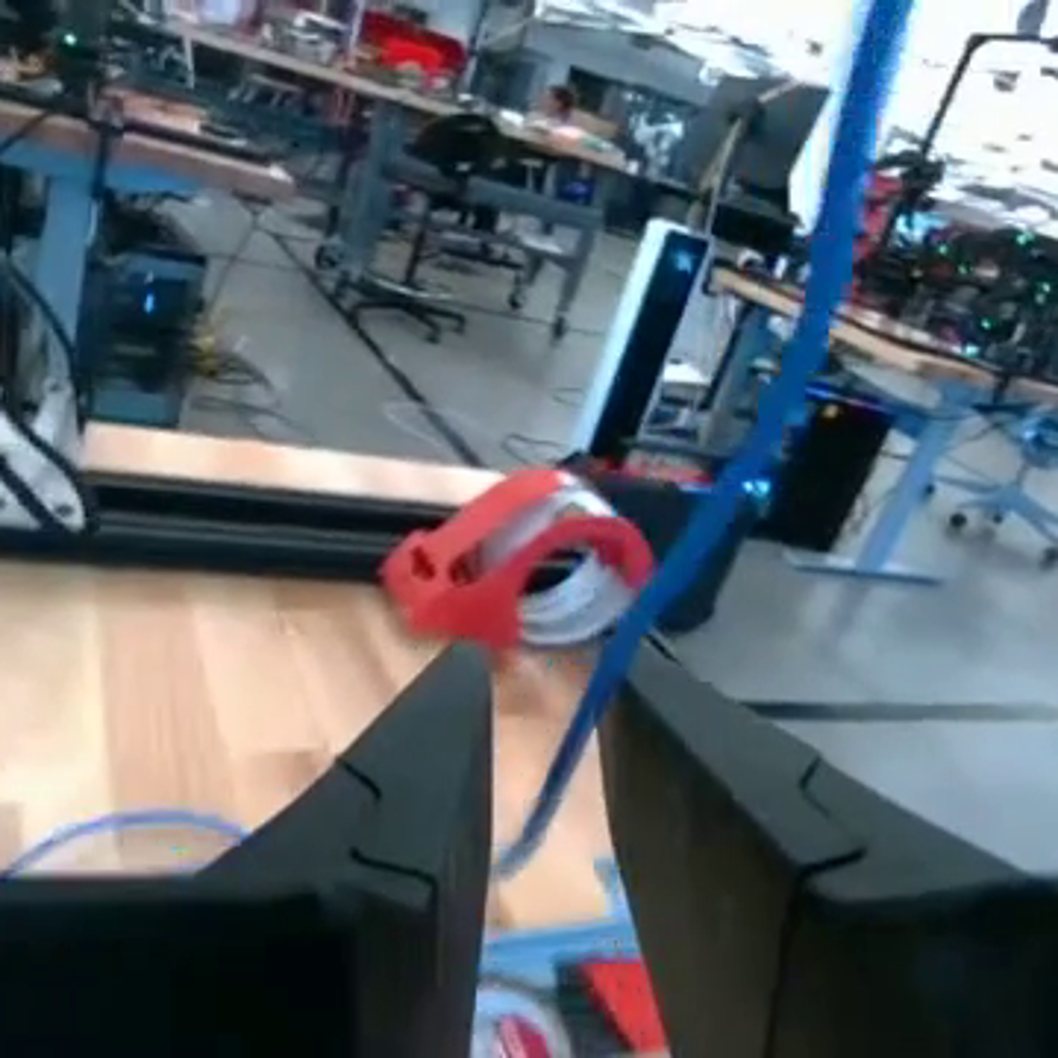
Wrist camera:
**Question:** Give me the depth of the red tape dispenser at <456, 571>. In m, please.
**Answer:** 0.50 meters

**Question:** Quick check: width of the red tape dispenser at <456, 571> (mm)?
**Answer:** 118 millimeters

